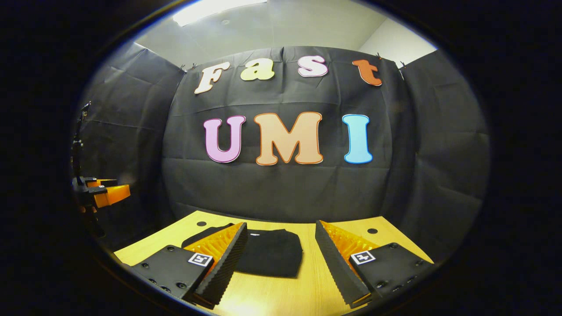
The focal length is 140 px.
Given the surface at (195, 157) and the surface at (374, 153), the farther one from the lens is the surface at (195, 157).
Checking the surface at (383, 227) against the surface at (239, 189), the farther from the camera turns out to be the surface at (239, 189).
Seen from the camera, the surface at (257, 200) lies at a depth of 31 inches.
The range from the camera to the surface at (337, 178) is 28 inches.
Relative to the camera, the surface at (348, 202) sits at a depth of 28 inches.
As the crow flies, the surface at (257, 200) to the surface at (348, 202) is 20 inches.
